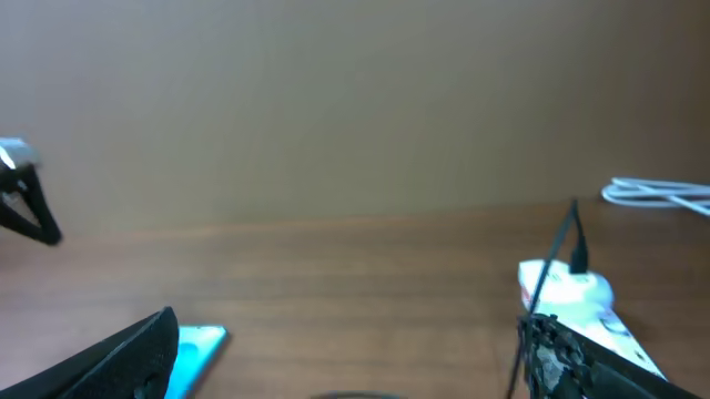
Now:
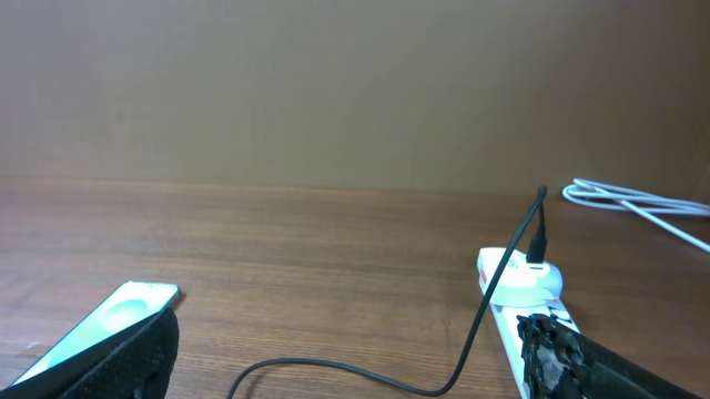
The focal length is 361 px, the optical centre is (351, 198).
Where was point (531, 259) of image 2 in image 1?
[575, 271]
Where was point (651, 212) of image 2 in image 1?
[705, 205]
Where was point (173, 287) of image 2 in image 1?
[220, 329]
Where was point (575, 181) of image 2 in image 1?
[614, 181]
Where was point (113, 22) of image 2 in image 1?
[149, 88]
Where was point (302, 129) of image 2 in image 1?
[328, 162]
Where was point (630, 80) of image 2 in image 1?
[658, 72]
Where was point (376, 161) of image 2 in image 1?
[404, 185]
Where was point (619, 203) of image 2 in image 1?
[667, 199]
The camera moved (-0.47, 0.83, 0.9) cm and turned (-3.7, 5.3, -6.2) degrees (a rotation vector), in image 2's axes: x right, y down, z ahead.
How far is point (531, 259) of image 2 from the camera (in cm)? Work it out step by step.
Same point in image 1: (575, 271)
Lens distortion: small
Corrected for the turn = (575, 271) rotated by (3.7, -5.3, 6.2) degrees = (522, 265)
Disparity in x = 522 − 531 = -9 px, too small to triangulate
Depth ≈ 34.4 cm
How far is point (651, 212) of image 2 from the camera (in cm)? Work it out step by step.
Same point in image 1: (705, 205)
Lens distortion: small
Corrected for the turn = (705, 205) rotated by (3.7, -5.3, 6.2) degrees = (643, 215)
Disparity in x = 643 − 651 = -8 px, too small to triangulate
Depth ≈ 56.4 cm
